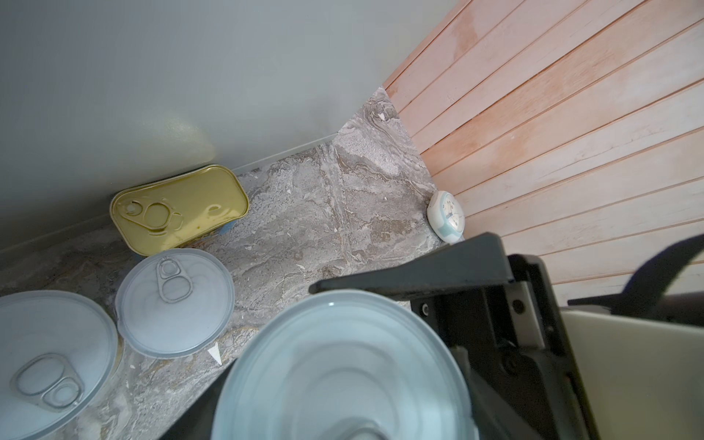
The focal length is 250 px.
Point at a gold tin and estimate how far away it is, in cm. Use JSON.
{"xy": [179, 209], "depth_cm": 21.3}
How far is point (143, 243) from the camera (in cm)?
19.2
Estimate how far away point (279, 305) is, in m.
0.288
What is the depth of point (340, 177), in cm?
41.0
